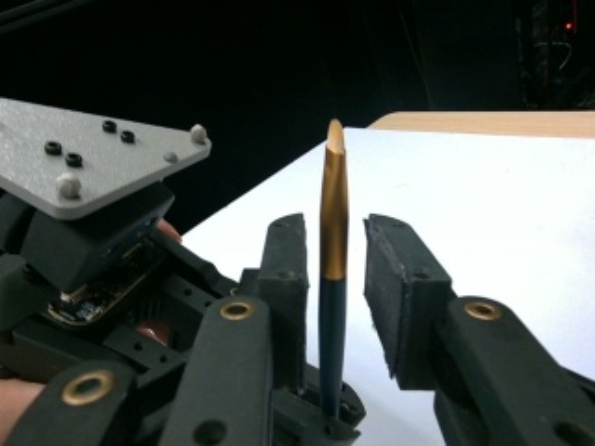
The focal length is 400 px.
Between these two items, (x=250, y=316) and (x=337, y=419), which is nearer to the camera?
(x=250, y=316)

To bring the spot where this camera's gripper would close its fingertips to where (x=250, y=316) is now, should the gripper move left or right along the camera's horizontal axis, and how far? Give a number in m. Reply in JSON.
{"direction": "left", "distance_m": 0.018}

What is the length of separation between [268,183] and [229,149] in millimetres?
736

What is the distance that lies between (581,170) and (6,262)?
1.363 ft

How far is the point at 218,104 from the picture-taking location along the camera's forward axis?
4.013ft

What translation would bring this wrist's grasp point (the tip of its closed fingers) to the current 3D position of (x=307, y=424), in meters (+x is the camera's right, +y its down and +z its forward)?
(-0.006, 0.057, 0.019)

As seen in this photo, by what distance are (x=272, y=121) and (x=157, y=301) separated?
1.271 m

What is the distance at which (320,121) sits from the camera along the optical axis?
1.514 metres

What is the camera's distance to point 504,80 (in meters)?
1.479

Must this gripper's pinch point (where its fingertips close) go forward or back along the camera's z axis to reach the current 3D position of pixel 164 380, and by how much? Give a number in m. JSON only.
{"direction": "back", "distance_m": 0.046}

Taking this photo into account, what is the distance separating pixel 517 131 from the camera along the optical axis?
49.3 centimetres

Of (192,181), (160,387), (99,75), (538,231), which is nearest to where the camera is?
(160,387)

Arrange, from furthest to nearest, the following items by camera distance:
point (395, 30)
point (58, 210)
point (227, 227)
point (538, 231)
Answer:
point (395, 30), point (227, 227), point (538, 231), point (58, 210)

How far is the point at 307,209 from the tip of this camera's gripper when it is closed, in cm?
37.0

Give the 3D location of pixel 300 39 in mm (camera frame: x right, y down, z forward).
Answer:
(10, -625, 1373)

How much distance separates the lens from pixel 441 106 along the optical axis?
1.611 metres

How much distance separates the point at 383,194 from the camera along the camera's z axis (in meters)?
0.444

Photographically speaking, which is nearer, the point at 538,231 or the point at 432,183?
the point at 538,231

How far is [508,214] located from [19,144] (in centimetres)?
34.4

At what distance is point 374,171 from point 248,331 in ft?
1.485

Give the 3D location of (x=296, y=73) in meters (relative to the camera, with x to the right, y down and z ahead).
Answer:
(-0.003, -0.517, 1.393)

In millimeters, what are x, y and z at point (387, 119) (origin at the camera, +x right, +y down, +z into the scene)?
(154, -176, 687)

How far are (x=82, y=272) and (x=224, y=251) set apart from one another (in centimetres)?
35.7

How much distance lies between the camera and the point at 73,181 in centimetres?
9.5

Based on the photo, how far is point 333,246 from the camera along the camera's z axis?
0.089 meters

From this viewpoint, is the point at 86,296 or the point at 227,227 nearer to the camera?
the point at 86,296

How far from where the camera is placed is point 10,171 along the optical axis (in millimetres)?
97
